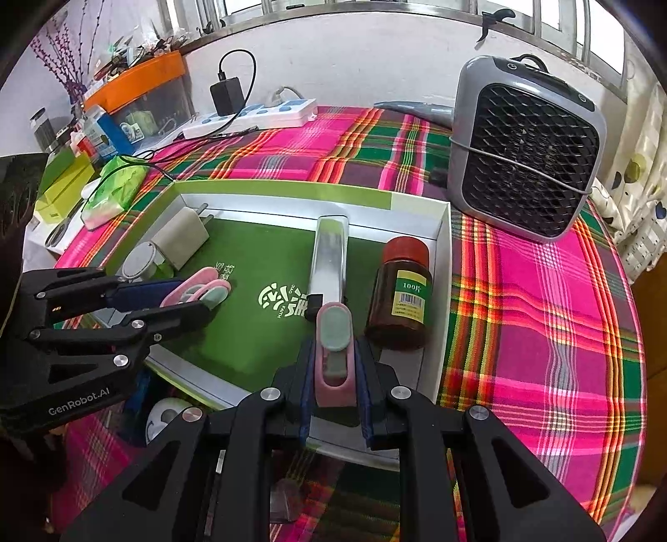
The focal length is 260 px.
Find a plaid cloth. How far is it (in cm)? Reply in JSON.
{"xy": [545, 341], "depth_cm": 11.8}
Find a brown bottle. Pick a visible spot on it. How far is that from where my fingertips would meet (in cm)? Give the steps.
Where the fingertips would meet: pixel (333, 350), depth ≈ 12.9 cm
Brown bottle: pixel (401, 292), depth ≈ 11.4 cm
Ahead = object depth − fingertip depth = 11.4 − 12.9 = -1.5 cm
Right of the fingertips ≈ 3.1 cm
Down from the fingertips ≈ -3.1 cm
Total distance = √(ahead² + right² + down²) = √((-1.5)² + 3.1² + (-3.1)²) = 4.6 cm
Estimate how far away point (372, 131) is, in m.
0.296
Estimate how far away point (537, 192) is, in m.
0.127
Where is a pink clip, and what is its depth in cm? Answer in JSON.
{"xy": [327, 396], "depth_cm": 10.2}
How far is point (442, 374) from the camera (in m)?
0.120
